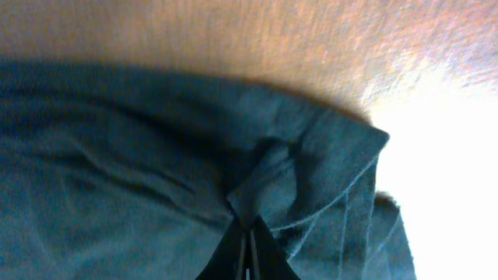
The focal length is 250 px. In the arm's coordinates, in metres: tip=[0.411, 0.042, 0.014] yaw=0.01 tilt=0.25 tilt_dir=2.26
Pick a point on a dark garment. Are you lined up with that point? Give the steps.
Dark garment: pixel (137, 146)
Spot straight below the gripper: (254, 203)
Gap right in the image ≈ -0.057 m
Gap up in the image ≈ 0.025 m
Image right, in the arm's axes = (cos(yaw), sin(yaw)) = (cos(0.01), sin(0.01)) = (1.000, 0.010)
Image up, in the arm's axes = (-sin(yaw), cos(yaw)) = (-0.010, 1.000)
Move = gap right × image right + gap up × image up = -0.057 × (1.000, 0.010) + 0.025 × (-0.010, 1.000) = (-0.057, 0.024) m
New position = tip + move = (0.411, 0.042) + (-0.057, 0.024) = (0.354, 0.066) m
Distance to move = √((-0.057)² + 0.024²) = 0.062 m
Lined up (within 0.02 m)? 0.062 ≥ 0.02, so no
